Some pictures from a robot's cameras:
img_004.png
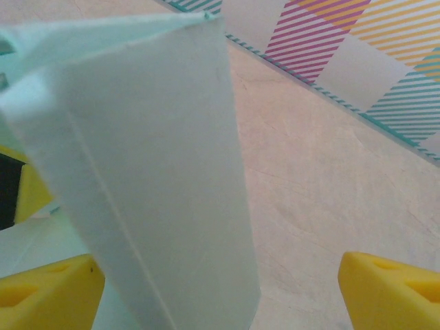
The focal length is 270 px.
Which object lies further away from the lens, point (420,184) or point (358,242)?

point (420,184)

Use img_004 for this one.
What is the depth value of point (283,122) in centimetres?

35

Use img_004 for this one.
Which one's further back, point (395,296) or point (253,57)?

point (253,57)

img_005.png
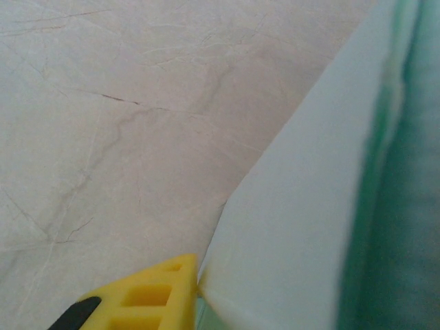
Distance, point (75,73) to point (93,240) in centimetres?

8

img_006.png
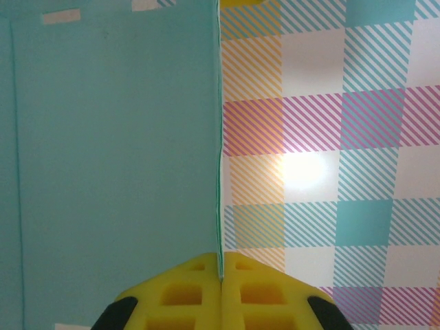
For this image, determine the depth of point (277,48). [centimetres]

39

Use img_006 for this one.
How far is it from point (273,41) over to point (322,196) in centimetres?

26

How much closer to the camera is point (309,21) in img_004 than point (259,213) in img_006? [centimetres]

12

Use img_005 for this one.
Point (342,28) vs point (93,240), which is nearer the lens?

point (93,240)

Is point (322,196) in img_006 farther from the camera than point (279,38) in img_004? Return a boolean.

true

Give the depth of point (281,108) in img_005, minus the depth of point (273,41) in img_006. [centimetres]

-23

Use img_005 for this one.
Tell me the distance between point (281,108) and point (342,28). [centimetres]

10

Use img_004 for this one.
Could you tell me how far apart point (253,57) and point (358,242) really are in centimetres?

28

